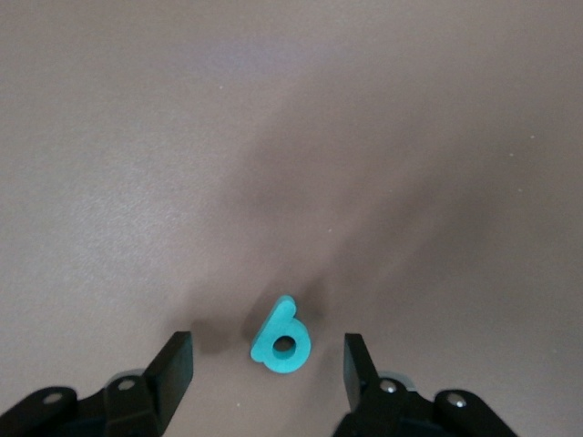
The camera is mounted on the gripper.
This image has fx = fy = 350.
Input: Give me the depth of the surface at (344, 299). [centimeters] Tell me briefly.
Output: Along the camera's viewing axis, the surface at (344, 299) is 17.1 cm out.
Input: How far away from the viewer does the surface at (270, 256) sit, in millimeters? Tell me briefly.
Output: The camera sees the surface at (270, 256) at a depth of 167 mm.
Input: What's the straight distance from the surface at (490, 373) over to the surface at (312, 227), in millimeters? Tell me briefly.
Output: The distance separating the surface at (490, 373) and the surface at (312, 227) is roughly 119 mm.
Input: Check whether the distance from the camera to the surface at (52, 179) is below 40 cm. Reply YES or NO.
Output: YES
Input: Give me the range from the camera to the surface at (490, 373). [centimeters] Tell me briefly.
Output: The surface at (490, 373) lies at roughly 17.8 cm from the camera.
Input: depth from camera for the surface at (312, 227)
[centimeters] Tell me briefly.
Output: From where the picture was taken, the surface at (312, 227) is about 16.7 cm away.
